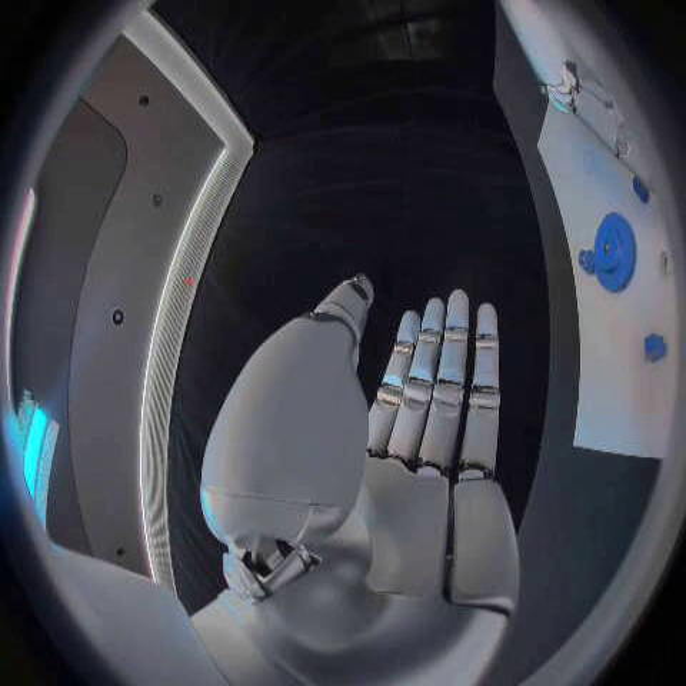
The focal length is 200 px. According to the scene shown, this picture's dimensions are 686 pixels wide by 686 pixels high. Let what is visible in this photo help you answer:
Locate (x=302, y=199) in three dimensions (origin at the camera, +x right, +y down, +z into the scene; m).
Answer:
(-0.201, -0.536, 0.803)

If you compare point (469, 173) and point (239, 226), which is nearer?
point (469, 173)

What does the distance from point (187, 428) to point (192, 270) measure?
705mm

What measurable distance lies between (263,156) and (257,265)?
0.903 m

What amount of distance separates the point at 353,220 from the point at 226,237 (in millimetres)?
777

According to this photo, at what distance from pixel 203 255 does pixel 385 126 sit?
1197 mm

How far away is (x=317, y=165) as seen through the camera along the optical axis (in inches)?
33.42

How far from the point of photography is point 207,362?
2.495 ft

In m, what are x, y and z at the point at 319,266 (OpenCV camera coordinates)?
(-0.093, -0.219, 0.674)

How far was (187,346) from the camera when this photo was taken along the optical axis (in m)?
0.849

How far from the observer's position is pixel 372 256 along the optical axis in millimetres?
620

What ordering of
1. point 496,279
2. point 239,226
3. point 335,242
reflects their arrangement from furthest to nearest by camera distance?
point 239,226, point 335,242, point 496,279

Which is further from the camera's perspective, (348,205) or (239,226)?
(239,226)

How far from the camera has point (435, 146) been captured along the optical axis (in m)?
0.658

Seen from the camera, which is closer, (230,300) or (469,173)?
(469,173)

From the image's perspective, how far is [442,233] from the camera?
21.96 inches

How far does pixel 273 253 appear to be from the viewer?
767mm

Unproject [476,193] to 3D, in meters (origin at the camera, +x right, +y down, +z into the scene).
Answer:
(0.492, -0.450, 0.550)

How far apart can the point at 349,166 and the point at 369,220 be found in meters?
0.334

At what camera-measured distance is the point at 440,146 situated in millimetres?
647

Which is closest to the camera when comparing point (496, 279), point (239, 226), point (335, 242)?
point (496, 279)

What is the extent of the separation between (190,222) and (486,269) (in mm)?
1477

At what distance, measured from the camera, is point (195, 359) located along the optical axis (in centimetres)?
80.2
